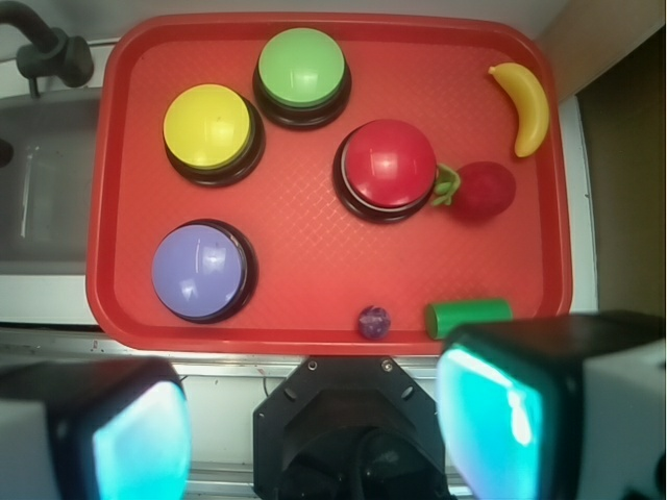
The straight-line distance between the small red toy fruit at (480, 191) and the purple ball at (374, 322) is 0.131 meters.
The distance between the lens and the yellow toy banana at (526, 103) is 0.290 meters.
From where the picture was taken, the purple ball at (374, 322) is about 0.272 meters away.
